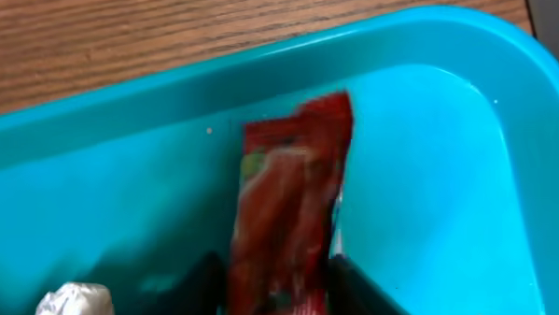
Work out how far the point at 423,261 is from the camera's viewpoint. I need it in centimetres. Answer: roughly 11.2 centimetres
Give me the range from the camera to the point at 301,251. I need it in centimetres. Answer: roughly 8.3 centimetres
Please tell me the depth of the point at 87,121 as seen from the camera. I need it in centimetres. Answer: roughly 10.0 centimetres
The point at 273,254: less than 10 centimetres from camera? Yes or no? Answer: yes
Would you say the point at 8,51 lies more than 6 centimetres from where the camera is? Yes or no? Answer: yes
